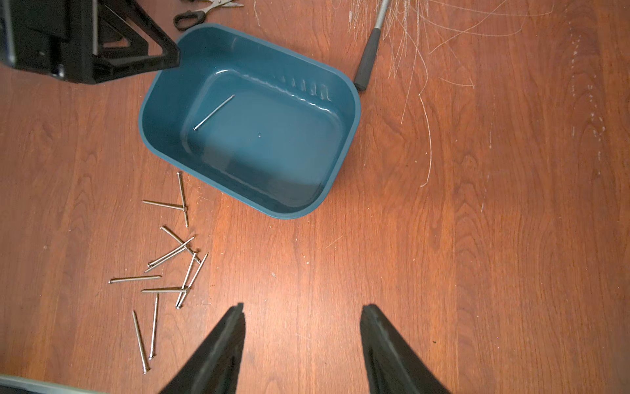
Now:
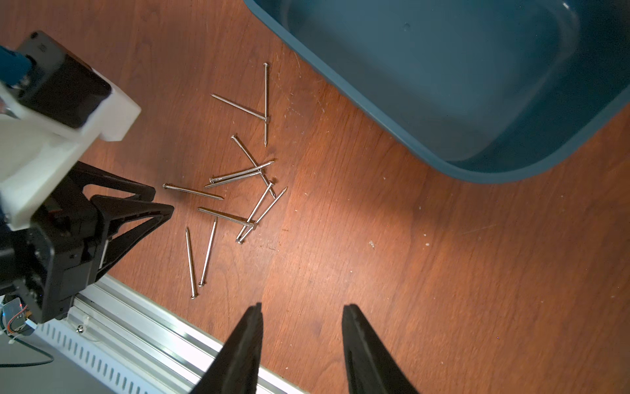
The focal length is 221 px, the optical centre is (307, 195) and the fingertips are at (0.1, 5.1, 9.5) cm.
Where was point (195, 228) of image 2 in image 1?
[141, 309]
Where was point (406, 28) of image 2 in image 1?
[259, 135]
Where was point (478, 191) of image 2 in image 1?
[325, 218]
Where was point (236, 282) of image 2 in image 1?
[181, 343]
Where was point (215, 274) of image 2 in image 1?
[163, 343]
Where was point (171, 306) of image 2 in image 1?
[125, 391]
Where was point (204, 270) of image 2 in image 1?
[152, 343]
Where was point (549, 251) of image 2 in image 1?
[373, 243]
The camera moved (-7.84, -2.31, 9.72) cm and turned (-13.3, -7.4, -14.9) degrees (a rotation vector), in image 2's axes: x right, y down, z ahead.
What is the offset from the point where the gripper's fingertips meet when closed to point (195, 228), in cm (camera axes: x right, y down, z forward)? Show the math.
Match in image 1: (141, 309)
Lens distortion: small, but non-square pixels can throw off triangulation
Depth: about 24.3 cm
Right of the camera: about -12.2 cm
Down from the camera: about 3.4 cm
From the fingertips = (right, down, depth) - fingertips = (-12.2, 3.4, 24.3) - (0.1, 5.1, 9.5) = (-12.3, -1.7, 14.8) cm
Between the fingers? no
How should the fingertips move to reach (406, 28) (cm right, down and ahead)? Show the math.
Match in image 1: (259, 135)
Lens distortion: small
Corrected for the turn = (259, 135) rotated by (13.3, 7.4, 14.9) degrees = (310, 69)
Disparity in x = 310 - 406 = -96 px
Pixels from centre = 310 - 307 = 3 px
Depth = (focal length * move right - pixels from centre * move ahead) / disparity = (221 * (-7.84) - 3 * 9.72) / (-96) = (-1732.64 - 29.16) / (-96) = -1761.8 / (-96) = 18.4 cm
Right of the camera: about 8.2 cm
Down from the camera: about -13.0 cm
From the fingertips = (right, down, depth) - fingertips = (8.2, -13.0, 18.4) - (0.1, 5.1, 9.5) = (8.1, -18.1, 8.9) cm
Between the fingers? no
